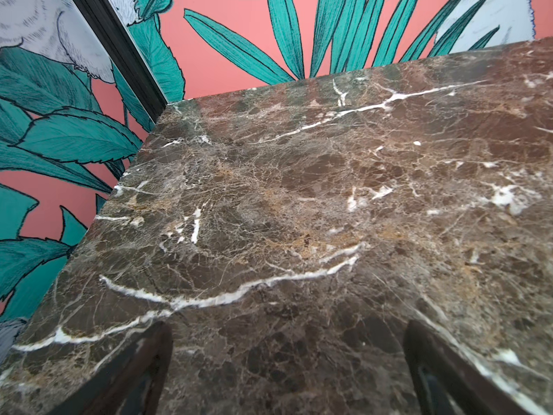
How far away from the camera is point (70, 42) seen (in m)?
0.312

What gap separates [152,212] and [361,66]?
37.0cm

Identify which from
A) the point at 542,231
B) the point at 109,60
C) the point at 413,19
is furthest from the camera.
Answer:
the point at 109,60

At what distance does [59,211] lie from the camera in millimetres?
290

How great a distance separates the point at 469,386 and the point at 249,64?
1.416ft

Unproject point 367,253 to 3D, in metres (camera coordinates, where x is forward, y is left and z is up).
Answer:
(0.176, -0.070, -0.032)

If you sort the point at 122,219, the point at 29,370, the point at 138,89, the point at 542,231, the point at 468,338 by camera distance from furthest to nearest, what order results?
the point at 138,89, the point at 122,219, the point at 29,370, the point at 542,231, the point at 468,338

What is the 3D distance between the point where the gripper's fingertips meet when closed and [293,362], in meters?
0.067

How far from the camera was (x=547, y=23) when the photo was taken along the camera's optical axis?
1.010 ft

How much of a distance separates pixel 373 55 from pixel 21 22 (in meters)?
0.448

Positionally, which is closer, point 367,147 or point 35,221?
point 367,147

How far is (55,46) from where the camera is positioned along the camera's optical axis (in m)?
0.294

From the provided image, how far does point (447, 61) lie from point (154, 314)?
1.428ft

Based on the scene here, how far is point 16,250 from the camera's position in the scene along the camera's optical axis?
0.251m

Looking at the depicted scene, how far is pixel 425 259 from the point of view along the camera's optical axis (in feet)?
0.537

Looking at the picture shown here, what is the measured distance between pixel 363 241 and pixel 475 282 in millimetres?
73

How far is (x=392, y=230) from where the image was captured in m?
0.182

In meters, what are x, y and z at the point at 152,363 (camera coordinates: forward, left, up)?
(0.084, 0.043, -0.050)

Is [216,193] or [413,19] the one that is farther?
[413,19]

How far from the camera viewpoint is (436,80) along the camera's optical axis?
0.282 m

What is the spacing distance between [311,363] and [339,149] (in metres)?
0.188

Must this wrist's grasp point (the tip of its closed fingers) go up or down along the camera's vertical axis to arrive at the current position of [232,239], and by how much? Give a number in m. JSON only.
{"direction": "up", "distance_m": 0.022}

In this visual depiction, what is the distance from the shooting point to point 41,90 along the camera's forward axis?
0.277 meters

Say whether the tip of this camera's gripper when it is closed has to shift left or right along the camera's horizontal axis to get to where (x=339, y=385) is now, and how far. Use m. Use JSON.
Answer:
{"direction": "right", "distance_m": 0.033}

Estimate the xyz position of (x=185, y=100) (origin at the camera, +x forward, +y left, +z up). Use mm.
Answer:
(403, 156, 173)

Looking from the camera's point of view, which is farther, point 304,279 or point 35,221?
point 35,221

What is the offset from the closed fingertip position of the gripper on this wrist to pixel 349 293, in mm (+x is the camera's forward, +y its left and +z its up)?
(67, -48, -8)
